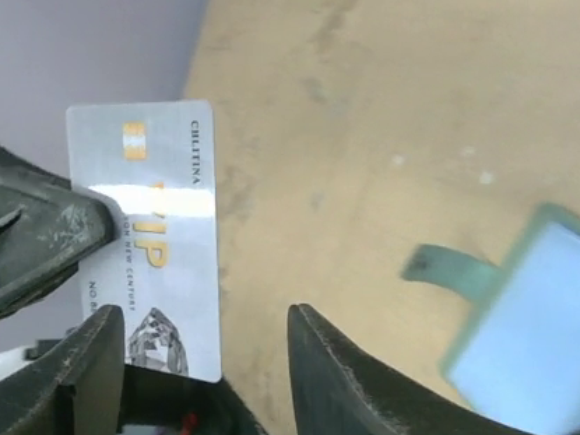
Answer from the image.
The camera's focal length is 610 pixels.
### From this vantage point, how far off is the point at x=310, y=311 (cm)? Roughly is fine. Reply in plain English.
The point at x=310, y=311 has a depth from the camera of 14 centimeters.

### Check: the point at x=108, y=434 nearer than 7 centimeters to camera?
nope

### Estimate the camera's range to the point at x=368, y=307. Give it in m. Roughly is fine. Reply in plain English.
The depth of the point at x=368, y=307 is 0.40 meters.

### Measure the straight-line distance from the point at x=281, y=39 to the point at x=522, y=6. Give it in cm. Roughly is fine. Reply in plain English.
Measured point to point, the point at x=281, y=39 and the point at x=522, y=6 are 25 centimeters apart.

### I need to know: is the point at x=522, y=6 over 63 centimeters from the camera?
nope

